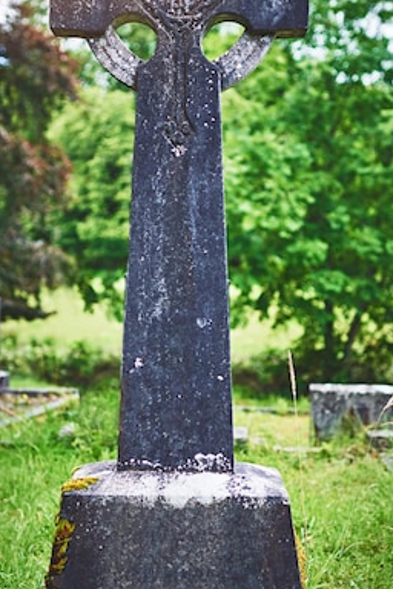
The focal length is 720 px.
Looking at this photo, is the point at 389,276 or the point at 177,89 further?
the point at 389,276

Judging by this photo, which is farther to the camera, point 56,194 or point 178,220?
point 56,194

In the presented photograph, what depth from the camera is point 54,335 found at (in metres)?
16.0

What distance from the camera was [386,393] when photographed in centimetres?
723

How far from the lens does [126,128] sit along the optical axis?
1339 centimetres

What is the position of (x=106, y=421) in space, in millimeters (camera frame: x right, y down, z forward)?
(-804, 1130, 6492)

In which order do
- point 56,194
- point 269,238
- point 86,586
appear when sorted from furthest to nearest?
point 56,194 → point 269,238 → point 86,586

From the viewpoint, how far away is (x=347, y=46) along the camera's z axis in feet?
36.5

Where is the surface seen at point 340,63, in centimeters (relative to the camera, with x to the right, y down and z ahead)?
(215, -347, 1076)

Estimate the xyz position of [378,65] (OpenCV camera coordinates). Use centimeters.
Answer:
(277, -350, 1095)

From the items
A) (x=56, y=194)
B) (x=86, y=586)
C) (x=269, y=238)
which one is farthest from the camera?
(x=56, y=194)

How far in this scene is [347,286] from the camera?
34.7 ft

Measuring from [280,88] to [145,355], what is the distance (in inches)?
386

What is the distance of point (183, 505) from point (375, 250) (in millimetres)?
8523

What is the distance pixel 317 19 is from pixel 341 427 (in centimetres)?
674

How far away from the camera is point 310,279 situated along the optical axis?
10.6 metres

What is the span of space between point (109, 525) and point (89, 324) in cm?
1478

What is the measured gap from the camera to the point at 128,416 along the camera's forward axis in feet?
8.66

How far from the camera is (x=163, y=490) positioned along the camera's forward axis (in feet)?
8.16

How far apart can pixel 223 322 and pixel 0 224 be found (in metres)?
11.3

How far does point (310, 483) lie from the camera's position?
17.5ft

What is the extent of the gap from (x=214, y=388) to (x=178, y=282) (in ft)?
1.33

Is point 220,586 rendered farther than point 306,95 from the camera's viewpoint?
No
